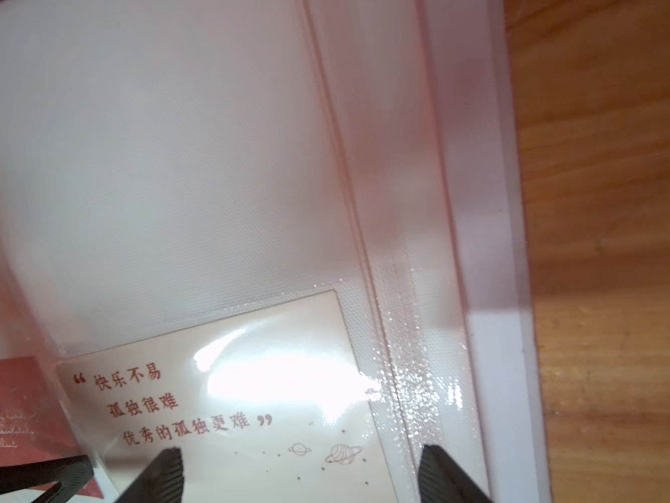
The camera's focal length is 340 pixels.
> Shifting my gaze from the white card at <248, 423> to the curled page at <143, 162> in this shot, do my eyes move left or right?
Left
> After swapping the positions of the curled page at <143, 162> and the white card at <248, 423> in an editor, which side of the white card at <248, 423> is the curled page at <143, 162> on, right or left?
Right
